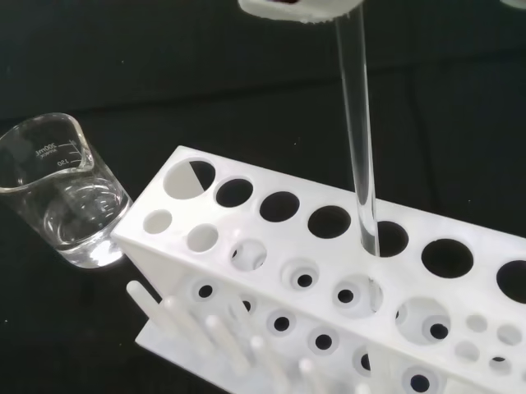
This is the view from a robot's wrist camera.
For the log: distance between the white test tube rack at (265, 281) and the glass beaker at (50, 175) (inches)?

6.0

